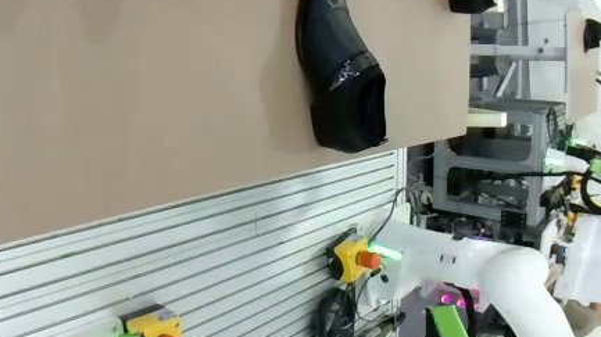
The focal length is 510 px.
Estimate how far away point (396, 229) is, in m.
1.151
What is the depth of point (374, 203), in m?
1.170
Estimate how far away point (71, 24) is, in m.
0.451
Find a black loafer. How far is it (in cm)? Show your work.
Location: (344, 76)
Edges: (301, 66), (368, 52)
Size in the image = sqrt((368 - 301)**2 + (66 - 52)**2) = 68 px
True size ~ 9.8 cm
Distance = focal length * true size / size in the image = 510 * 9.8 / 68 = 73.5 cm
